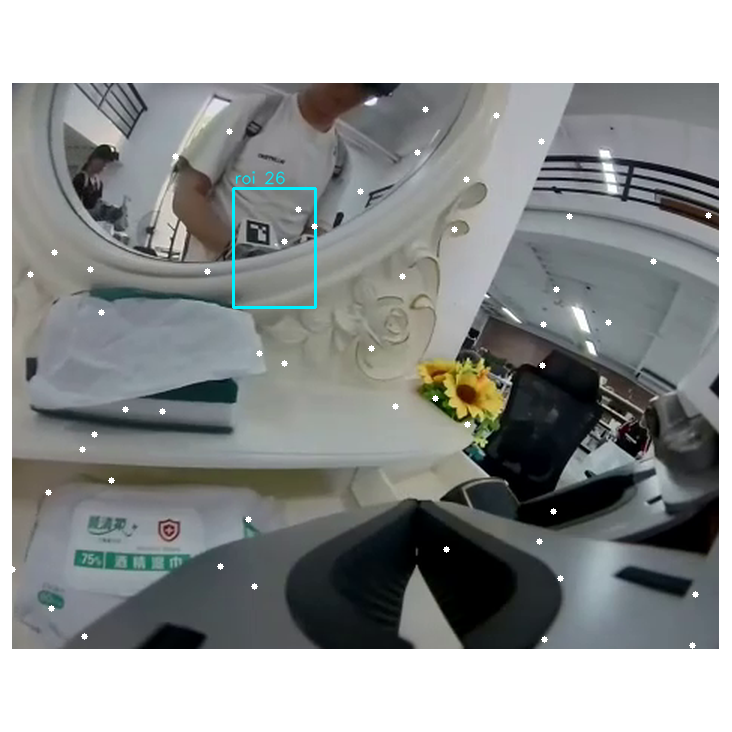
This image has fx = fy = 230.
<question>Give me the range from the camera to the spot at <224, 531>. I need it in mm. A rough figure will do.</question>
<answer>around 125mm</answer>
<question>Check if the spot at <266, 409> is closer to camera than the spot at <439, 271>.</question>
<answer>yes</answer>
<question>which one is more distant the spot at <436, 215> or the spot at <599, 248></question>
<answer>the spot at <599, 248></answer>
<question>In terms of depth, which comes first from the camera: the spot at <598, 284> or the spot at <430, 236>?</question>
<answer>the spot at <430, 236></answer>
